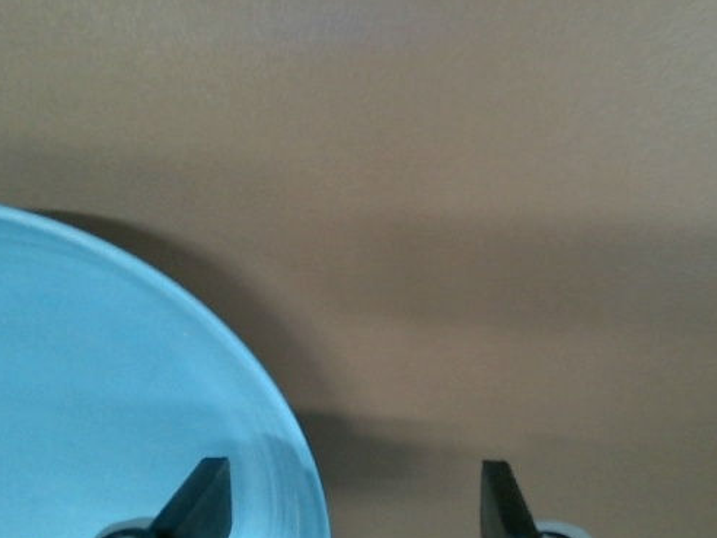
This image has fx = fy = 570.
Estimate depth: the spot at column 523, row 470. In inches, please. ~7.1 inches
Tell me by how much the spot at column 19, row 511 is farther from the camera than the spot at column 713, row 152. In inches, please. ~1.5 inches
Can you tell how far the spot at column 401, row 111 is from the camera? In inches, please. ~6.2 inches
